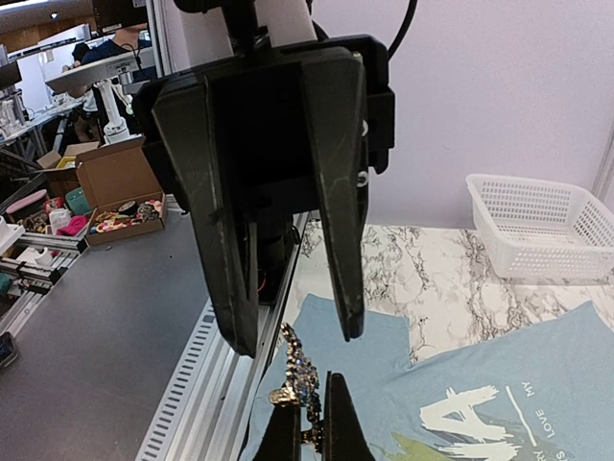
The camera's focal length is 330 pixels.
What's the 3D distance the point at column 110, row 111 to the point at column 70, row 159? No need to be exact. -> 181 centimeters
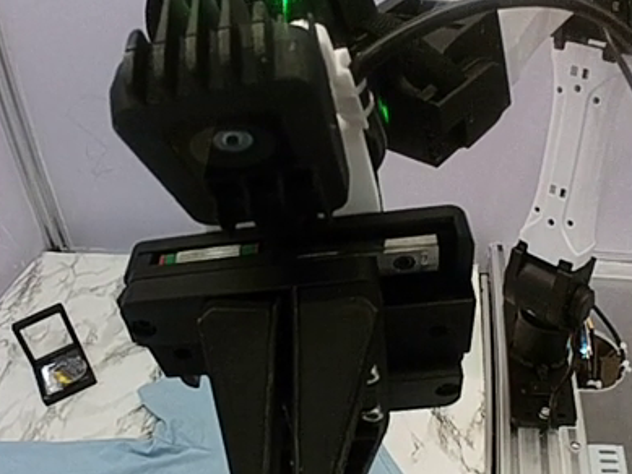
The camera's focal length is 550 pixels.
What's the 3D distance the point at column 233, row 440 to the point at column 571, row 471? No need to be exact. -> 44 centimeters
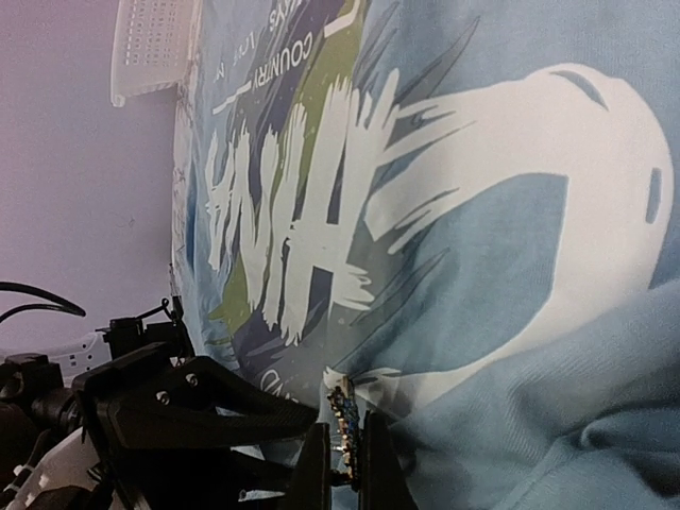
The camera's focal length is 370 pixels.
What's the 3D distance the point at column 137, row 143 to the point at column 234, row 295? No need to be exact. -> 55 centimeters
